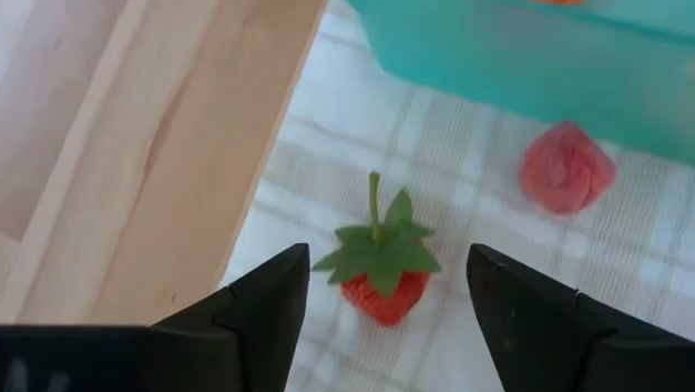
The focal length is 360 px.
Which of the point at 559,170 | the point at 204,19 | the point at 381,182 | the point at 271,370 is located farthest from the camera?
the point at 204,19

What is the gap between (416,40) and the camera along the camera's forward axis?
11.2 cm

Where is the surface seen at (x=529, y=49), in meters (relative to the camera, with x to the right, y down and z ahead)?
(0.048, -0.039, 0.094)

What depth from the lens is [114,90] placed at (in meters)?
0.165

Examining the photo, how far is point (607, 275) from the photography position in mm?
126

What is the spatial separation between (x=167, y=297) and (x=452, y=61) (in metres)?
0.141

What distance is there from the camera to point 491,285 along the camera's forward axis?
0.278 feet

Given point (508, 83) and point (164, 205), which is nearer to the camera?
point (508, 83)

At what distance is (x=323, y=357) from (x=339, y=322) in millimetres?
14

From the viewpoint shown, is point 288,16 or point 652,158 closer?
point 652,158

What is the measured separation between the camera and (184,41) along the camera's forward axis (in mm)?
165

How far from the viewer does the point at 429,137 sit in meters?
0.144

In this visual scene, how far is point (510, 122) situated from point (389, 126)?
0.047 meters

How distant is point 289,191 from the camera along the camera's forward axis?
148mm

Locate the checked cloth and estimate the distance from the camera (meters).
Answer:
(326, 141), 0.149 meters

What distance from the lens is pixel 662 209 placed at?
13.0 centimetres

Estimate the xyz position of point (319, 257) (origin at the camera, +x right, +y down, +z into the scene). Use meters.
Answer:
(-0.011, 0.024, 0.141)

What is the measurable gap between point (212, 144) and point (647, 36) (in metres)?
0.146
